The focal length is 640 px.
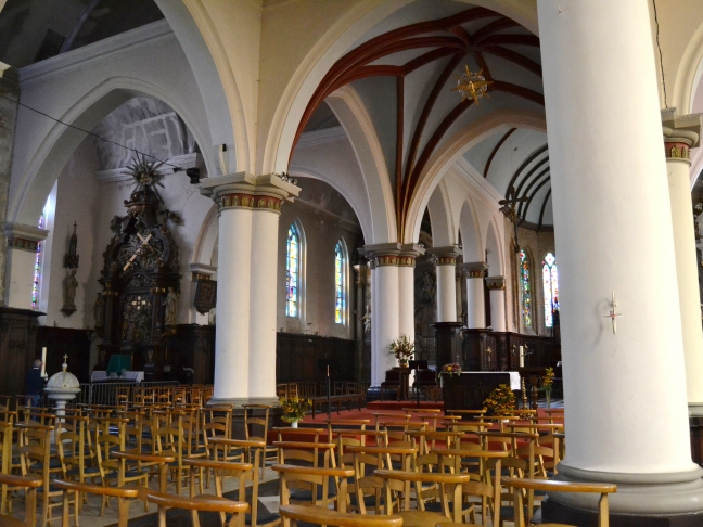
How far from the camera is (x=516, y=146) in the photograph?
71.1 ft

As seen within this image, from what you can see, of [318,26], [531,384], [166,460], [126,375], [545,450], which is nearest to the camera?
[166,460]

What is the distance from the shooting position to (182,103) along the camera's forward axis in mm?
12795

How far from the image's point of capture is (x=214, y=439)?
5.02 m

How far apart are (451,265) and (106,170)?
11578 millimetres

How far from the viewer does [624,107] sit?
13.9ft

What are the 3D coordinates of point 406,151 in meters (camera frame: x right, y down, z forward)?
(1.41, -2.90, 16.56)

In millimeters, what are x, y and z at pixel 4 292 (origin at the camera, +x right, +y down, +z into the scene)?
(-8098, 672, 15149)

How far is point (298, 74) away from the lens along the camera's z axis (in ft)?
36.3

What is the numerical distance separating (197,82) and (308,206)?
14.1 m

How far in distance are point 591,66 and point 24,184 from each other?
567 inches

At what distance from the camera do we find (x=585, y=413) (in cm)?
401

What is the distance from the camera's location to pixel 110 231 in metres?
21.1

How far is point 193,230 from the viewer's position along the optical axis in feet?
65.1

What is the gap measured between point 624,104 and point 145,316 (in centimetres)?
1784

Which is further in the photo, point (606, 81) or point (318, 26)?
point (318, 26)

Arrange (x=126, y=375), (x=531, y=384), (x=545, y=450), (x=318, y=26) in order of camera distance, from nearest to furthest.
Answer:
1. (x=545, y=450)
2. (x=318, y=26)
3. (x=531, y=384)
4. (x=126, y=375)

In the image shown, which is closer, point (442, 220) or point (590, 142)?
point (590, 142)

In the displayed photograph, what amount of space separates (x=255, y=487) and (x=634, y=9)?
419 cm

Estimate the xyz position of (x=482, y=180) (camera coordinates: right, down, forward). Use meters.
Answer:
(4.39, -2.79, 21.53)

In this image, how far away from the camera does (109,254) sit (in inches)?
812

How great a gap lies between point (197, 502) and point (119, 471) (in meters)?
2.00

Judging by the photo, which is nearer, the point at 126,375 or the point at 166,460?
the point at 166,460
